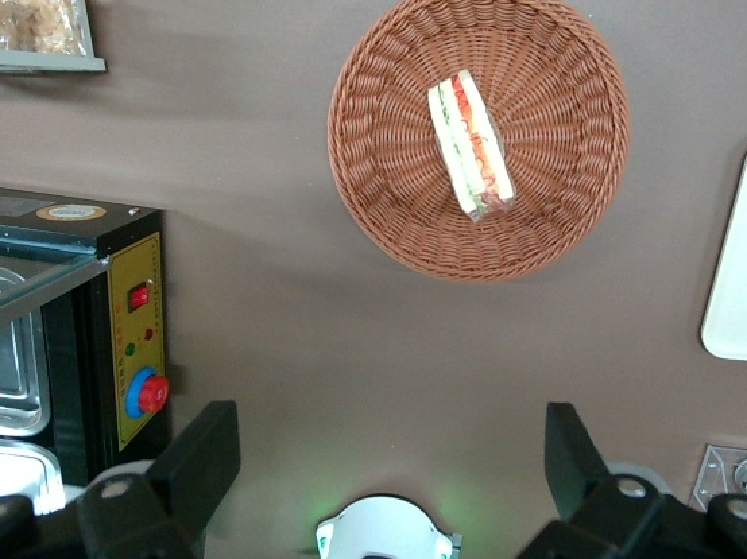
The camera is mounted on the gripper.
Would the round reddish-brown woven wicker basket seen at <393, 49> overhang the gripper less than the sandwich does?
No
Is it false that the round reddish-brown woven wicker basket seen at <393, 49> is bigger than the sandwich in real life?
No
